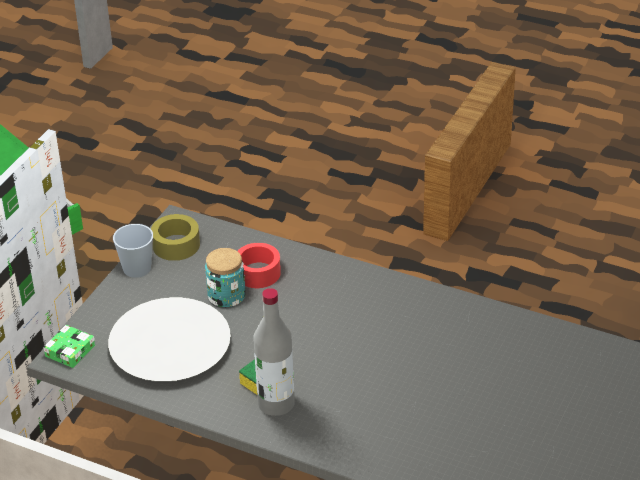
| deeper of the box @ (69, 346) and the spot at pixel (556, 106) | The spot at pixel (556, 106) |
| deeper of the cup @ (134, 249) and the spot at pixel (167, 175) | The spot at pixel (167, 175) |
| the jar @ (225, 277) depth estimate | 3.47 m |
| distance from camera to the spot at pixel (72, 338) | 3.43 m |
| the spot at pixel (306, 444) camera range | 3.21 m |
